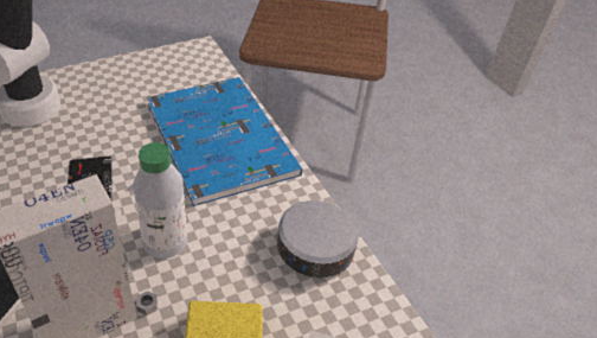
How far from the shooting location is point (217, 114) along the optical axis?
0.727m

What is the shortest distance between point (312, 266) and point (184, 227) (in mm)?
140

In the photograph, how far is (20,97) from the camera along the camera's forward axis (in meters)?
0.673

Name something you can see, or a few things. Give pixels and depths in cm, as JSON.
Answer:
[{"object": "box", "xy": [66, 263], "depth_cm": 40.5}, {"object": "book", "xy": [222, 140], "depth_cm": 69.0}]

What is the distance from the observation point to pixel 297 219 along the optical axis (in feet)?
1.899

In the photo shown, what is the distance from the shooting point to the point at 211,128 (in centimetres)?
70.5

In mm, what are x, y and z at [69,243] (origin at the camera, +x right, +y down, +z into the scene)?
(-177, 58, 392)

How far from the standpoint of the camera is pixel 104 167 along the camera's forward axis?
651mm

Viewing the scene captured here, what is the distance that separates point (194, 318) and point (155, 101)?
1.172ft

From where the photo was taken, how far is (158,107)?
727 millimetres

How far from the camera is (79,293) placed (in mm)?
437

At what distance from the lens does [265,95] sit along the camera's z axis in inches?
84.36

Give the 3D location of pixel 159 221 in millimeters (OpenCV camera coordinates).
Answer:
(-141, 52, 521)
